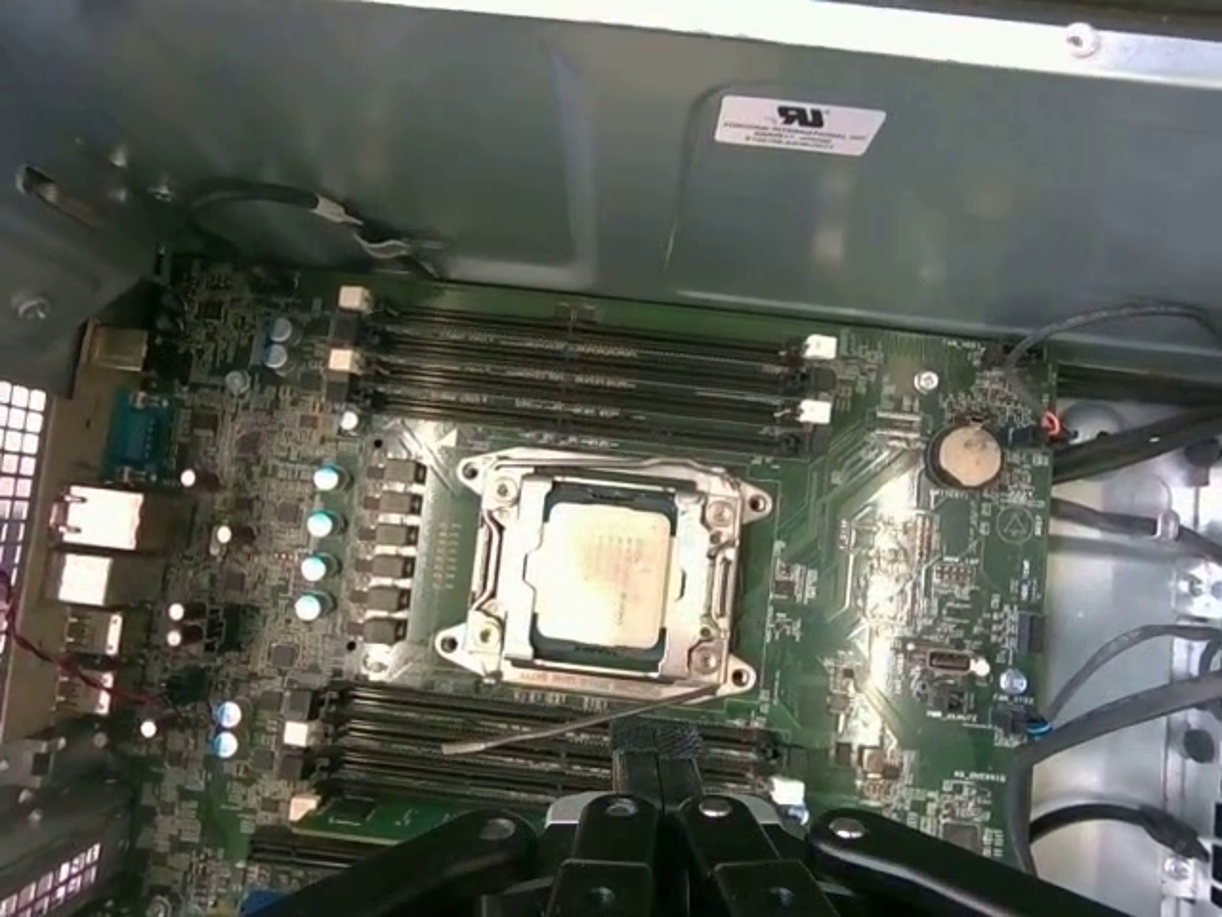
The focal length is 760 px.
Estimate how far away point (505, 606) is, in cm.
24.1
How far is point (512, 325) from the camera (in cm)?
25.4
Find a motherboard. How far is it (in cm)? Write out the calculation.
Location: (489, 514)
Edge pixels: (164, 589), (1044, 533)
Apparent size = √((1044 − 164)² + (589 − 533)²) = 882 px
Real size ≈ 29.2 cm
Depth = focal length × real size / apparent size = 760 × 29.2 / 882 = 25.2 cm
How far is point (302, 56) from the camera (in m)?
0.140
